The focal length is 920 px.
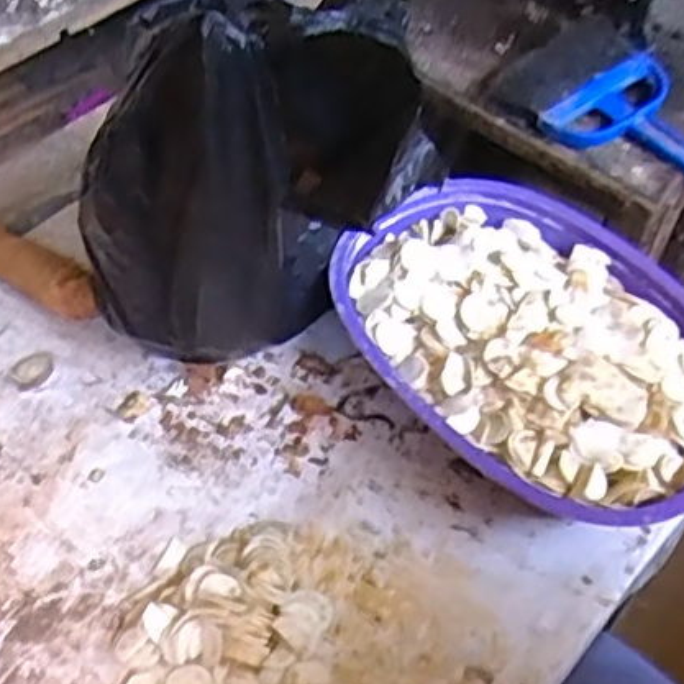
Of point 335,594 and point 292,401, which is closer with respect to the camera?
point 335,594

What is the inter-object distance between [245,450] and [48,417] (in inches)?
5.91

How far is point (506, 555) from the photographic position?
0.604 m

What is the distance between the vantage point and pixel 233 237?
21.39 inches

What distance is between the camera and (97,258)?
1.983 ft

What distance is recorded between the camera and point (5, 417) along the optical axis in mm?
669

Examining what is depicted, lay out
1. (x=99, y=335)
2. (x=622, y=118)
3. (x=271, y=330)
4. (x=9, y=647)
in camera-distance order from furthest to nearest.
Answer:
(x=622, y=118) > (x=99, y=335) > (x=271, y=330) > (x=9, y=647)

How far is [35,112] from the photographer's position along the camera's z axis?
1.766 meters

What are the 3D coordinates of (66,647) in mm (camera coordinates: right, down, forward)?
(-173, 191, 559)

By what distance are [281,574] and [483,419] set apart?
0.537ft

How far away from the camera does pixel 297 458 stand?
64.9 cm

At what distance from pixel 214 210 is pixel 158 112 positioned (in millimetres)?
63

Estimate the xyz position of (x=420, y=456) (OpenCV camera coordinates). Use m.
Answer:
(0.055, 0.081, 0.646)

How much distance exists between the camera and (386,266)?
2.221ft

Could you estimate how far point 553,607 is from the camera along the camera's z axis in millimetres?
586

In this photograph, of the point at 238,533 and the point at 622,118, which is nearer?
the point at 238,533

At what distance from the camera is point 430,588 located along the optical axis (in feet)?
1.952

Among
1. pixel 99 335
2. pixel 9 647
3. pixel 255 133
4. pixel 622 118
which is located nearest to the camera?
pixel 255 133

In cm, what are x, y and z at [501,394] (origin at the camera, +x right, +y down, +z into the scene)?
(10.4, 3.5, 60.9)

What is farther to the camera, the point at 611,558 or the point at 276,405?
the point at 276,405

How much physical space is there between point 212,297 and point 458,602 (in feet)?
0.827

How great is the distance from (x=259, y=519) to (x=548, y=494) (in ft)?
0.631

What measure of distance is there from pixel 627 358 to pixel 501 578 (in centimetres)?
16.8
